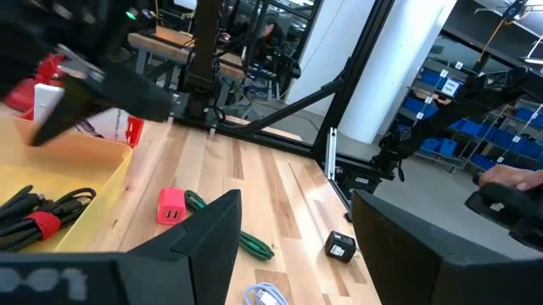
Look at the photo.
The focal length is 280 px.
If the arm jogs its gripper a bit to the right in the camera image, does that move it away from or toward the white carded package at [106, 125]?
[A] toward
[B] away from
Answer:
[B] away from
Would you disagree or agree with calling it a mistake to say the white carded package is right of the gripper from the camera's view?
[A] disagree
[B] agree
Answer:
[B] agree
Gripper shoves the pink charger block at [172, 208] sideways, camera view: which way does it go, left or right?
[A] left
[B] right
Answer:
[A] left
